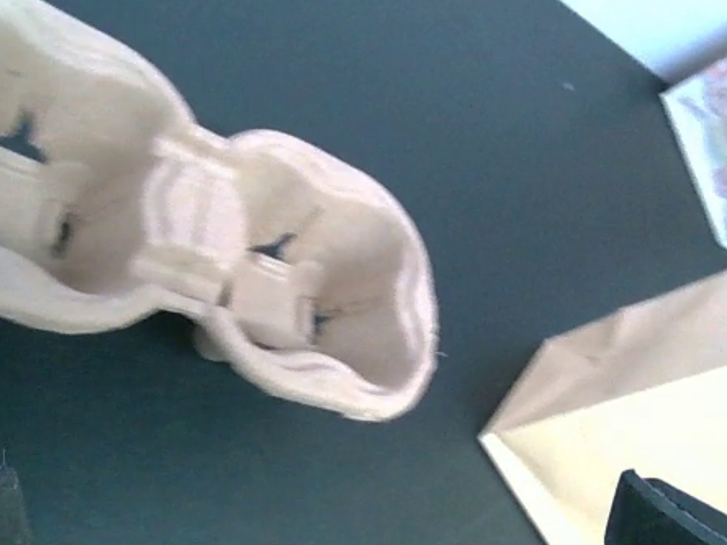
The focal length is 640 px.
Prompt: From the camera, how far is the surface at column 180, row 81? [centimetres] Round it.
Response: 29 centimetres, roughly.

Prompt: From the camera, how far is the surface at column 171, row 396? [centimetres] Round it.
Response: 22 centimetres, roughly.

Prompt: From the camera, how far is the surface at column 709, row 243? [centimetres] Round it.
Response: 71 centimetres, roughly.

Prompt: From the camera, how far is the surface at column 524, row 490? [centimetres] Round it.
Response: 32 centimetres, roughly.

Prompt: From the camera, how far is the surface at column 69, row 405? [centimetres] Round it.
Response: 20 centimetres, roughly.

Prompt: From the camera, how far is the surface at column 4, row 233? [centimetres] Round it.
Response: 20 centimetres, roughly.

